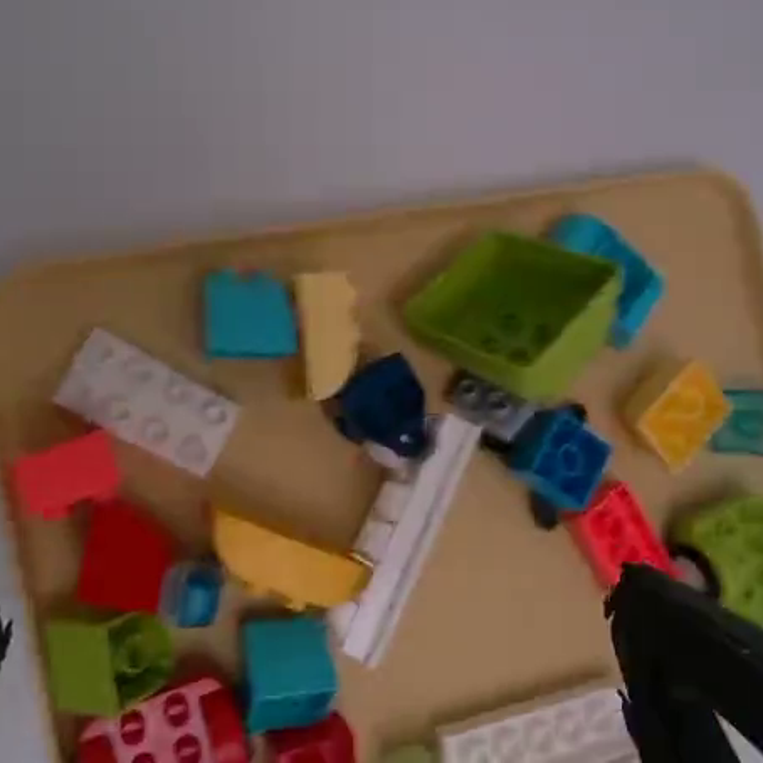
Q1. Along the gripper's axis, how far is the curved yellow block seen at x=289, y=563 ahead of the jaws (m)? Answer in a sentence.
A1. The along-axis distance from the fingertips to the curved yellow block seen at x=289, y=563 works out to 0.113 m.

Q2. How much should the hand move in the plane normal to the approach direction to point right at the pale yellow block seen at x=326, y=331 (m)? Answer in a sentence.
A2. In gripper coordinates, pointing the fingers straight at the pale yellow block seen at x=326, y=331 calls for a shift of 0.007 m right and 0.027 m down.

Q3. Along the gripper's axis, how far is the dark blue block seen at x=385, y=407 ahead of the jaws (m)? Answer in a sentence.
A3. The along-axis distance from the fingertips to the dark blue block seen at x=385, y=407 works out to 0.152 m.

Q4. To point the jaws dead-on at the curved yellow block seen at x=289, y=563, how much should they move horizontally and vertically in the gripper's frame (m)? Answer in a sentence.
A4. The alignment correction needed for the curved yellow block seen at x=289, y=563 in the gripper's frame is 0.007 m left and 0.097 m down.

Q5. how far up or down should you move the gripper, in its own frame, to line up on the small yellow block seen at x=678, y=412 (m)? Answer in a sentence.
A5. The TCP, moving up or down in the gripper's frame to center on the small yellow block seen at x=678, y=412, needs to go 0.082 m down.

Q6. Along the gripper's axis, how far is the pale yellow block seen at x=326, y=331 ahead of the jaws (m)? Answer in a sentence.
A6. The along-axis distance from the fingertips to the pale yellow block seen at x=326, y=331 works out to 0.163 m.

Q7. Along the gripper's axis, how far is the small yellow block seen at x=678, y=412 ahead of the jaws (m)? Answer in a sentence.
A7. The along-axis distance from the fingertips to the small yellow block seen at x=678, y=412 works out to 0.196 m.

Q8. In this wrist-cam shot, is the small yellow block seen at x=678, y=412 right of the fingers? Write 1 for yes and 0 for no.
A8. 1

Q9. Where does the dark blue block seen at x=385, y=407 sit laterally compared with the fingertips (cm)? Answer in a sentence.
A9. The side-to-side move that centers the gripper on the dark blue block seen at x=385, y=407 is 3.0 cm right.

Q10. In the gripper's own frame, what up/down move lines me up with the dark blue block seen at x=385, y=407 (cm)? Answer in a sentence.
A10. The TCP, moving up or down in the tool frame to center on the dark blue block seen at x=385, y=407, needs to go 5.4 cm down.

